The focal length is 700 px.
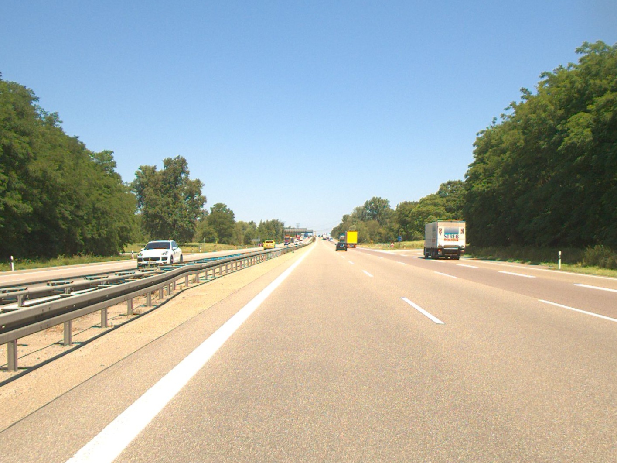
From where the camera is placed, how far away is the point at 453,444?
17.4 feet

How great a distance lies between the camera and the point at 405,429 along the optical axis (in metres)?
5.80

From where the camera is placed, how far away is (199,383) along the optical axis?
7.62 m

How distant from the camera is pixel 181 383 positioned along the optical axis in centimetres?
763

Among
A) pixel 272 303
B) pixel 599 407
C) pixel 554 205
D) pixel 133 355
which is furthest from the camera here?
pixel 554 205

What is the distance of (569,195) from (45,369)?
56.9m

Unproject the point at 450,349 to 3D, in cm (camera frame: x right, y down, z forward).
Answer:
(205, 162, 1008)

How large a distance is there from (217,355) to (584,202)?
51.7 meters

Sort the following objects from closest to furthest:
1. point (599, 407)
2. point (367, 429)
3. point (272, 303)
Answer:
point (367, 429), point (599, 407), point (272, 303)

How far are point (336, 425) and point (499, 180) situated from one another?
68212 mm

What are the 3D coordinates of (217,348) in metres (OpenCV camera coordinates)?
(-1.29, 1.59, 10.09)

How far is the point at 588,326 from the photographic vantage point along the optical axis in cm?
1291

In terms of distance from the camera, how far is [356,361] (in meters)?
9.08

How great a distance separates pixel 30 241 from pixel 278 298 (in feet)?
204

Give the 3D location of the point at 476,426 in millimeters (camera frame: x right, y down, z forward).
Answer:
(1414, 1565, 5862)

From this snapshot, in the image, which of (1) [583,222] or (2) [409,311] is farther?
(1) [583,222]

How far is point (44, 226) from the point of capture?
240 feet

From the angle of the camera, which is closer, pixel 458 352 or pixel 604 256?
pixel 458 352

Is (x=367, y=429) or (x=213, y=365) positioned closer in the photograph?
(x=367, y=429)

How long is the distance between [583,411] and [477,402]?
97 cm

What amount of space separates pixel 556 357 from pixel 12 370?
6.87 meters

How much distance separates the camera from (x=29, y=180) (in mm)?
66329

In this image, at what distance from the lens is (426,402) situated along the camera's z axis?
676 cm
